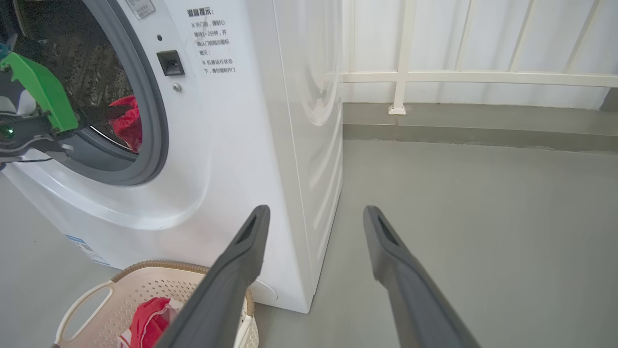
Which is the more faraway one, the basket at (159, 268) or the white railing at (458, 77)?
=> The white railing, by depth.
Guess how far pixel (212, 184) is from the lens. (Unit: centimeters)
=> It's about 29.2 cm away.
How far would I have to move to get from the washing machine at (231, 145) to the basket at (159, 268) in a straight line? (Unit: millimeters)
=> Roughly 359 mm in a straight line.
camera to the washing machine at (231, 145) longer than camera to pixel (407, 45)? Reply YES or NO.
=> NO
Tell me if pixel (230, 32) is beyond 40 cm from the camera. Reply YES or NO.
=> NO
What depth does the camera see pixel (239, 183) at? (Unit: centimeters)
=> Depth: 27.6 cm.
